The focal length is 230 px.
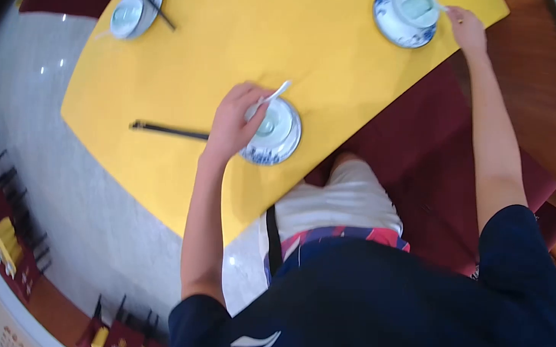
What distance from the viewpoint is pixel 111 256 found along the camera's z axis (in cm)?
163.9

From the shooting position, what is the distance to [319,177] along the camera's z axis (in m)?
0.83

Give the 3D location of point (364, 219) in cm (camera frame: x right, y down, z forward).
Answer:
(20.8, 11.3, 53.4)

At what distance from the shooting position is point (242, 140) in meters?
0.37

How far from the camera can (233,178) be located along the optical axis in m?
0.60

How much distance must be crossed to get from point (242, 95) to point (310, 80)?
20.1cm

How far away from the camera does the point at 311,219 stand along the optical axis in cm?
55.6

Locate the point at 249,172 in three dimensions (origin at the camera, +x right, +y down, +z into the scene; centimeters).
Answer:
(-7.1, -0.2, 58.7)

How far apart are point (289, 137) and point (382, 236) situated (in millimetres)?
305

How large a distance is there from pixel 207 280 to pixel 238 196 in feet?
0.94

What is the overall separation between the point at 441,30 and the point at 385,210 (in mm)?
524

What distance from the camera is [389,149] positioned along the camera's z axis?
82.9 centimetres

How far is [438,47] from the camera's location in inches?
16.68

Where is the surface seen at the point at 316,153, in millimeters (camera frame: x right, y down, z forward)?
(91, -48, 562)

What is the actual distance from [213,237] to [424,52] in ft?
2.03

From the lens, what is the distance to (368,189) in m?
0.63

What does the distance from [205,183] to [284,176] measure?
0.841ft

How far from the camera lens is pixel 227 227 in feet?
2.23
